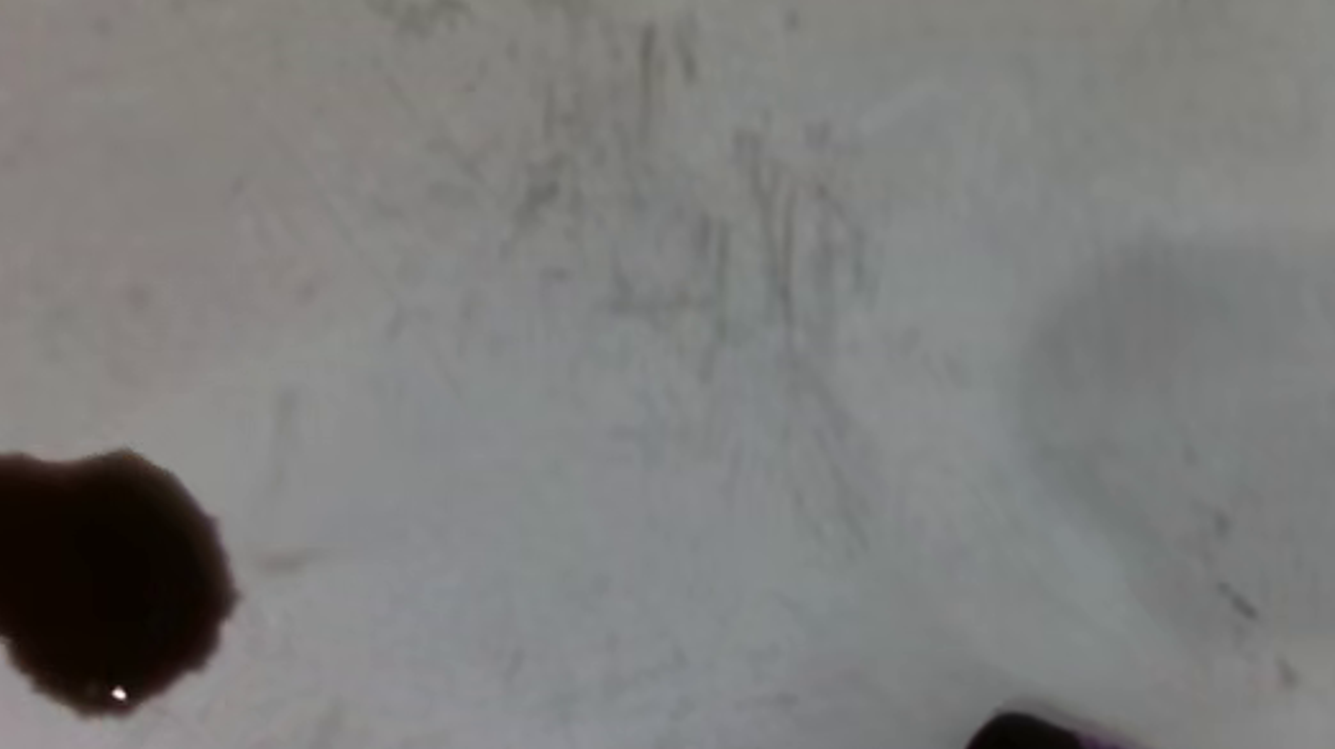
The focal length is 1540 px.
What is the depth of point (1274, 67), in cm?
20.1
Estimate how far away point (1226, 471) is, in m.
0.19
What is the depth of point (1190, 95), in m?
0.20
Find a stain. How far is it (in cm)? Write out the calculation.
Pixel: (108, 591)
Edges: (107, 453), (107, 714)
Size in the image = 714 - 453 = 261 px
Physical size ~ 3.0 cm
Distance from the camera = focal length * physical size / size in the image = 1540 * 3.0 / 261 = 17.7 cm
